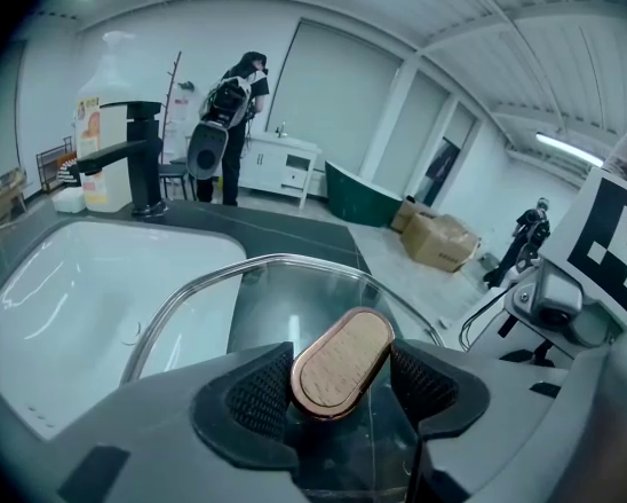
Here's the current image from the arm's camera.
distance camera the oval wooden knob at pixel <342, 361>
0.076 m
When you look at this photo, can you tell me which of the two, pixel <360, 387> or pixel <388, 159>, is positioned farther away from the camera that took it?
Pixel <388, 159>
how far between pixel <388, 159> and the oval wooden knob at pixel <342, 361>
3.351 m
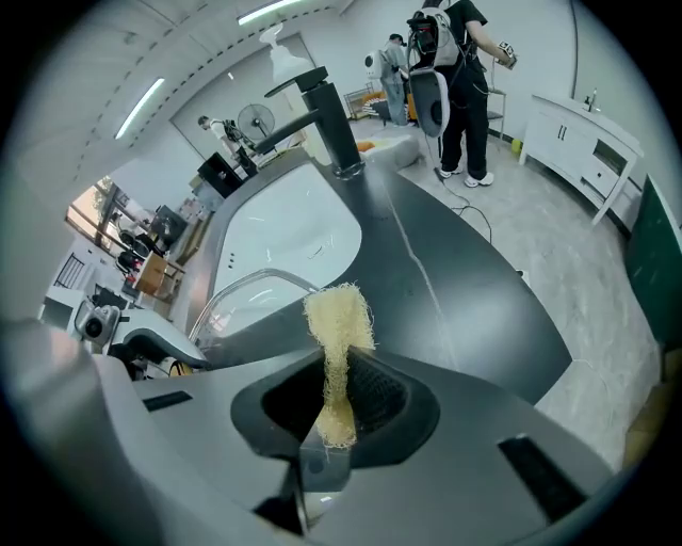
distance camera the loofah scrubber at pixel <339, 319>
0.094 m
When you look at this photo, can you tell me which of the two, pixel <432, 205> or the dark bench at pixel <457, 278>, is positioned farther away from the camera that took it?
Pixel <432, 205>
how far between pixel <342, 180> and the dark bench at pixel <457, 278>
0.242 m
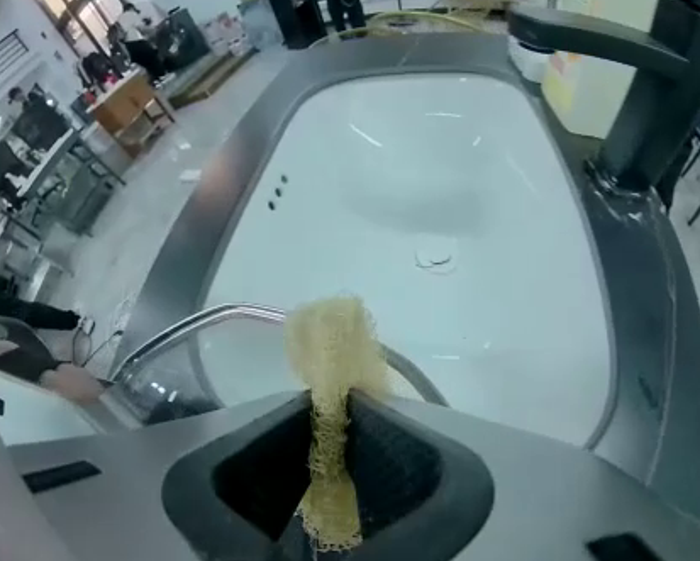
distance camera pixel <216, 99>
2.503 m
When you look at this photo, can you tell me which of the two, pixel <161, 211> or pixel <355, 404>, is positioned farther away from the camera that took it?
Pixel <161, 211>
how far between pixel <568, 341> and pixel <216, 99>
3.747 m
